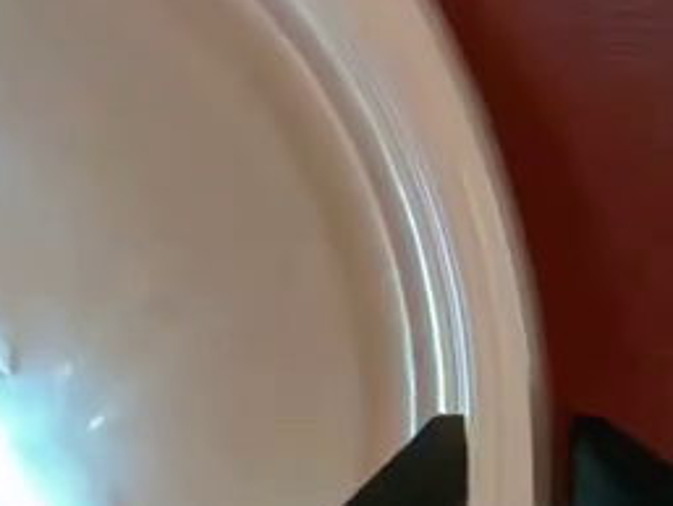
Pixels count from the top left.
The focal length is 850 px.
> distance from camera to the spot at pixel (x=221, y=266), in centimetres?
Maybe 14.8 cm.
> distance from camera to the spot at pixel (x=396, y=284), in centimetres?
Maybe 13.1 cm.
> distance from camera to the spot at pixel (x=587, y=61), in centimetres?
Maybe 12.8 cm.
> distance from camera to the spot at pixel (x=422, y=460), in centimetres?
Maybe 8.8 cm.
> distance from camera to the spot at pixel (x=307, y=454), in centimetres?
Maybe 14.6 cm.
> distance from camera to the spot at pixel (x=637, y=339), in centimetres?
Maybe 12.9 cm.
